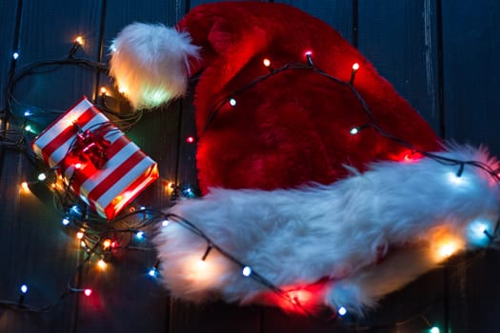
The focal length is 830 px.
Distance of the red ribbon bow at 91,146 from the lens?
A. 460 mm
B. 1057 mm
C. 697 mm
C. 697 mm
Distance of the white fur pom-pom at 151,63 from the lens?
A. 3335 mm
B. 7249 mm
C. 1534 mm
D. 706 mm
D. 706 mm
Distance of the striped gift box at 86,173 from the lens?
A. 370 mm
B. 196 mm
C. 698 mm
C. 698 mm
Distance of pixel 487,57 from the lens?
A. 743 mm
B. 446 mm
A. 743 mm
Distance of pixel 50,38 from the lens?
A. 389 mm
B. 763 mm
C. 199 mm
B. 763 mm
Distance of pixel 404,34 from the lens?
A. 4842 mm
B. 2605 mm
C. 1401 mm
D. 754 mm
D. 754 mm
